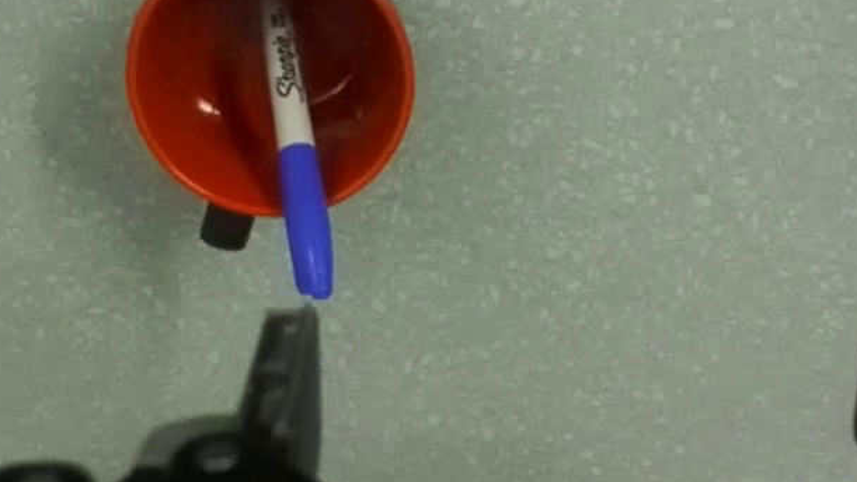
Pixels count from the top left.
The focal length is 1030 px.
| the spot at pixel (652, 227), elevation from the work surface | 0.0 inches. |
